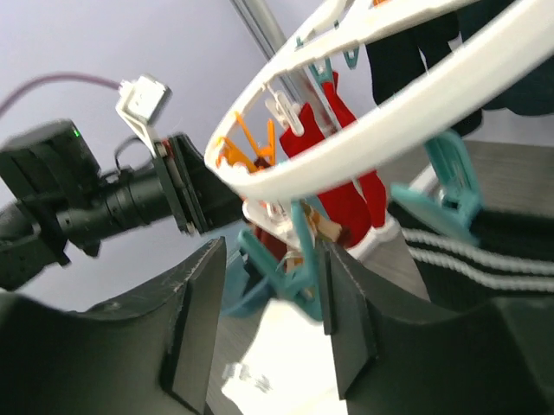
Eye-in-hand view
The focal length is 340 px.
Tell me how far into the scene point 341,362 sits, measured from the camera. Round it. Tell me briefly.
Answer:
The z-distance from the camera to point 341,362 is 11 cm.
Tell me how far into the scene point 238,90 sits, measured from the camera. Round it. Tell me briefly.
Answer:
The z-distance from the camera to point 238,90 is 85 cm.
Tell me how far into the scene point 182,357 sits, measured from the camera. Round it. Tell me briefly.
Answer:
The z-distance from the camera to point 182,357 is 8 cm.
